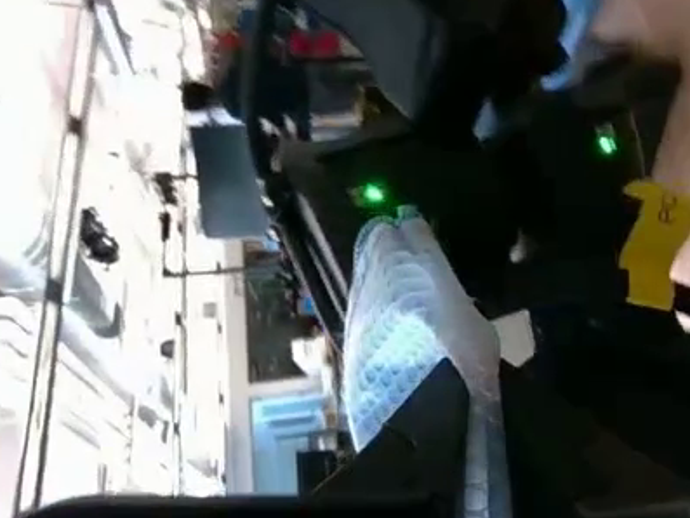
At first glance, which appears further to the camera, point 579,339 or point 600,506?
point 579,339

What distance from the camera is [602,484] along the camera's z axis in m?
0.056

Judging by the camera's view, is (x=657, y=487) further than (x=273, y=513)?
Yes

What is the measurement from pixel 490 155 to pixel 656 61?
11.63 inches

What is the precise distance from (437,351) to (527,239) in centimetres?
10.0

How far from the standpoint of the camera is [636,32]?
41.6 cm

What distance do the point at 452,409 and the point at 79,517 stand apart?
0.053m

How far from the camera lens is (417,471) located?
0.197 ft

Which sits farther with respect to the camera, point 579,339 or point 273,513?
point 579,339

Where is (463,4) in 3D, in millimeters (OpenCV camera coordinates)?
(40, -85, 186)

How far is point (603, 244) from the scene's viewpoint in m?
0.184

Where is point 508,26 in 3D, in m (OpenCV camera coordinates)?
(0.057, -0.081, 0.192)

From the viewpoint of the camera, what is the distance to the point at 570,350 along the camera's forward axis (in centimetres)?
17.6

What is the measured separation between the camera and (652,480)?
5.5 centimetres

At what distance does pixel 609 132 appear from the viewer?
0.621 ft

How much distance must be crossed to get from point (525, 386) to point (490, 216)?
10.3 cm

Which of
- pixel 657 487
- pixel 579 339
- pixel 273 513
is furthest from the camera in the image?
pixel 579 339

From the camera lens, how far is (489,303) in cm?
17.9

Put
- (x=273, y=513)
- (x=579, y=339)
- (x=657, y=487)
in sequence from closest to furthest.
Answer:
(x=273, y=513) → (x=657, y=487) → (x=579, y=339)

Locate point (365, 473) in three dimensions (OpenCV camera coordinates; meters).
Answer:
(0.002, 0.023, 0.060)

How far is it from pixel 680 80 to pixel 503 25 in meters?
0.258

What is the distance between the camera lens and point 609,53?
43.4 centimetres

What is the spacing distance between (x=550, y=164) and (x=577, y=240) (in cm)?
2.8
